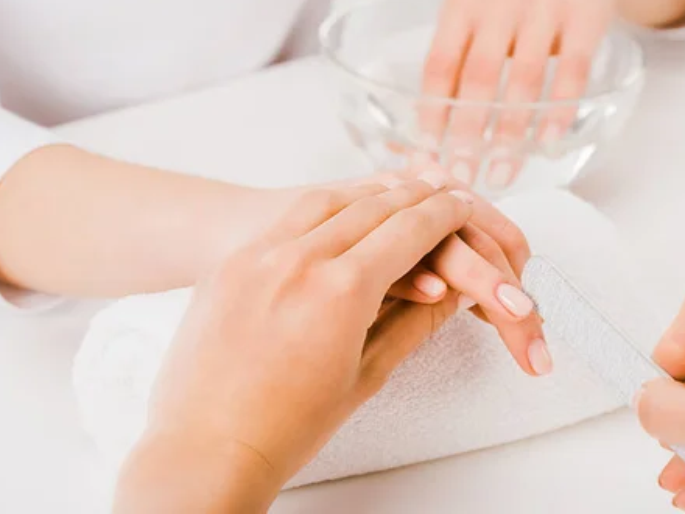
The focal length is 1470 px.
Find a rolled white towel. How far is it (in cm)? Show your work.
Location: (424, 387)
Endpoints: (83, 410), (657, 330)
Size in pixels = sqrt((657 - 83)^2 + (410 - 330)^2) = 580 px
Actual size: about 28.2 cm
Distance = focal length * actual size / size in pixels = 1470 * 28.2 / 580 = 71.5 cm
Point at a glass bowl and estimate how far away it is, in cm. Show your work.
Location: (469, 126)
Endpoints: (326, 58), (615, 136)
Size in pixels = sqrt((615 - 326)^2 + (136 - 58)^2) = 299 px
Actual size: about 17.4 cm
Distance = focal length * actual size / size in pixels = 1470 * 17.4 / 299 = 85.5 cm
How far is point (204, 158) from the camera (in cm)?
91.0
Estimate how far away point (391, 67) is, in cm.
93.0
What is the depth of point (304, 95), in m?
0.977
